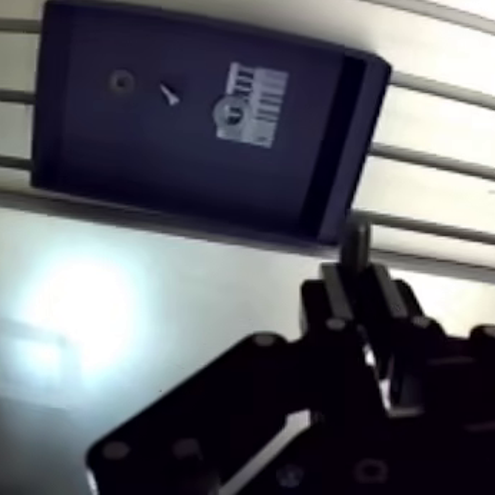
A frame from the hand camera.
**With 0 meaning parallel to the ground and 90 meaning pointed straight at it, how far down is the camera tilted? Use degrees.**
63

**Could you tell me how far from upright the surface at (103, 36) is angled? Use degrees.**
88

